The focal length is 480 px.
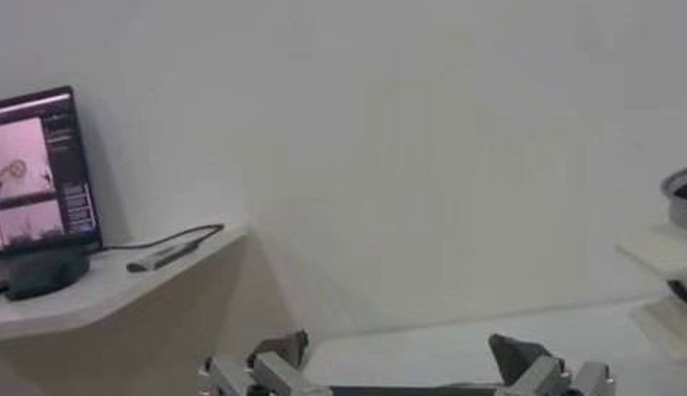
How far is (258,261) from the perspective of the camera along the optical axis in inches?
29.94

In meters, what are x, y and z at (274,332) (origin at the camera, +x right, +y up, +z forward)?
(-0.110, -0.218, 0.770)

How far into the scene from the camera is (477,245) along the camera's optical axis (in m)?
0.678

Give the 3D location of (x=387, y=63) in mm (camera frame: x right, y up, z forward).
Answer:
(64, 188, 676)

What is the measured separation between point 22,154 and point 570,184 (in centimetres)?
85.0

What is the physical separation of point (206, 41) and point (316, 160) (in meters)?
0.238

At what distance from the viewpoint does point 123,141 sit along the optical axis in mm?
788

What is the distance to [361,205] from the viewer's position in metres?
0.711

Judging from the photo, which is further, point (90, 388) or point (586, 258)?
point (90, 388)

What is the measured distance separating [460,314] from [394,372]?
0.156 m

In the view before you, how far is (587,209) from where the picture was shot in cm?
63.6

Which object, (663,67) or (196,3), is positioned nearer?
(663,67)

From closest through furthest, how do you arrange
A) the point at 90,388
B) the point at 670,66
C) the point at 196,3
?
the point at 670,66 → the point at 196,3 → the point at 90,388

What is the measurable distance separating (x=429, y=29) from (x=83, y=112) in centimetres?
55.7

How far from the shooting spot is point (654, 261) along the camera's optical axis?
0.284 metres

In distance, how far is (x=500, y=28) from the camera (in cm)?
63.5

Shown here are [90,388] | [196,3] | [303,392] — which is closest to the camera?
[303,392]

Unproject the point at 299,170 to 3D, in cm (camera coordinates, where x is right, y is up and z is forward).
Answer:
(-6.4, 4.0, 72.7)

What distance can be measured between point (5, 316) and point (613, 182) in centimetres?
72.8

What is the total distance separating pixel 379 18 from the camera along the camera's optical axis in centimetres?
67.1

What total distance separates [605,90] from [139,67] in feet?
2.220

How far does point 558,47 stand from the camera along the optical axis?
2.038 ft

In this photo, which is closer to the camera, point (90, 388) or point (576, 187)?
point (576, 187)
